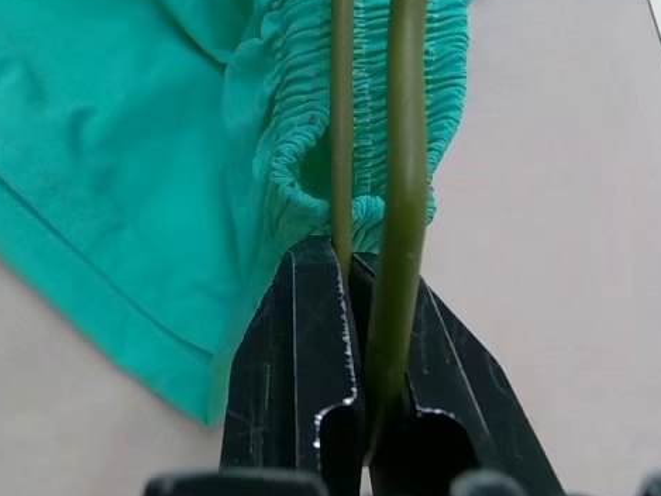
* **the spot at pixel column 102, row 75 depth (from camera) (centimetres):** 18
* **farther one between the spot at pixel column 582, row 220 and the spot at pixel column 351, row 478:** spot at pixel column 582, row 220
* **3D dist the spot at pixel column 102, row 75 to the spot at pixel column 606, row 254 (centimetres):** 19
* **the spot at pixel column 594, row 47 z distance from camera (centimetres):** 25
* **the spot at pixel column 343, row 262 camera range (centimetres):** 9
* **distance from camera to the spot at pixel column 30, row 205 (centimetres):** 16
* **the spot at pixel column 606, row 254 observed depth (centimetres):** 22
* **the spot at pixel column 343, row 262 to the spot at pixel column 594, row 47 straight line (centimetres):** 22
